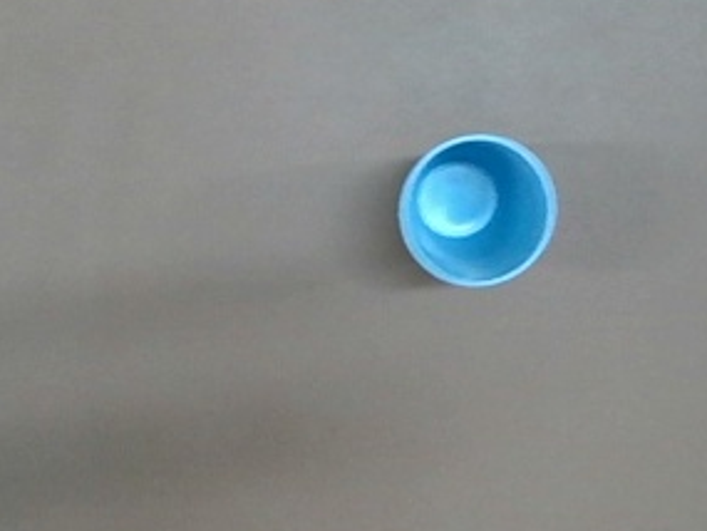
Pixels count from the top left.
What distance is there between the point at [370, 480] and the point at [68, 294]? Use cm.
22.8cm

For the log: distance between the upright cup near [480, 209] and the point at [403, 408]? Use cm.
13.7cm

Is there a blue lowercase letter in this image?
no

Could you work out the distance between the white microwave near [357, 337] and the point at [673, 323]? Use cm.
white microwave not found

